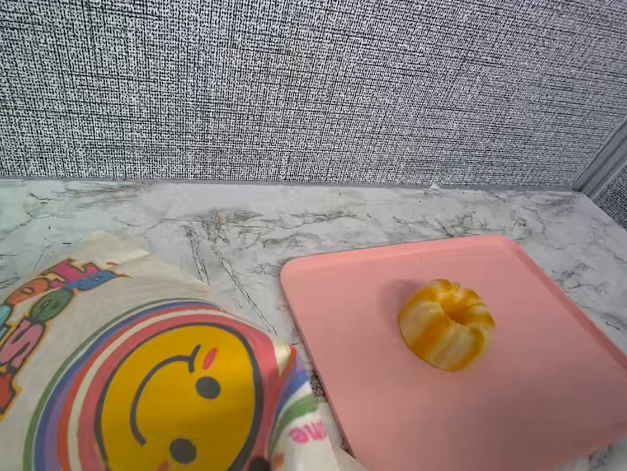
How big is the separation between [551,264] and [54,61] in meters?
0.71

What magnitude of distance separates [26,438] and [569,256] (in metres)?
0.71

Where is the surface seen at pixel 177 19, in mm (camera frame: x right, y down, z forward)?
(-158, -230, 432)

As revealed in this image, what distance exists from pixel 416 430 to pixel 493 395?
104 mm

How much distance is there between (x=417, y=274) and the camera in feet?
1.64

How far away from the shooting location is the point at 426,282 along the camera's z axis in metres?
0.49

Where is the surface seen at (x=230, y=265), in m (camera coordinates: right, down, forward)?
(-0.098, 0.034, 0.429)

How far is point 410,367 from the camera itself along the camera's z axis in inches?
15.51

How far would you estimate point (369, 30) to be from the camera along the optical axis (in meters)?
0.52

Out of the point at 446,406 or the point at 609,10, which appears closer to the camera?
the point at 446,406

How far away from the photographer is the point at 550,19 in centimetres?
60.1

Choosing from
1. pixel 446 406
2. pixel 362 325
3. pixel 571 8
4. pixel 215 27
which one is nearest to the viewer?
pixel 446 406

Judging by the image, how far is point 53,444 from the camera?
11.5cm

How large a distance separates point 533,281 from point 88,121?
625 mm

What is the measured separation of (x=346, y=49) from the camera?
0.52m

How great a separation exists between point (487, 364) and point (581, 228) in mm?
415

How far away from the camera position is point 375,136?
0.62 m

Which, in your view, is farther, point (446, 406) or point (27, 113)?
point (27, 113)

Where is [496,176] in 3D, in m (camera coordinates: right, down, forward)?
(0.337, -0.100, 0.763)

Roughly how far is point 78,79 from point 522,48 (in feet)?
2.02

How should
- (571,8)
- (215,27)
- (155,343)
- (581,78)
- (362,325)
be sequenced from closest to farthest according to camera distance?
(155,343), (362,325), (215,27), (571,8), (581,78)

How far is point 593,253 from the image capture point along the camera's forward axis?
0.66 meters

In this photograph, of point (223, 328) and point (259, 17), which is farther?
point (259, 17)
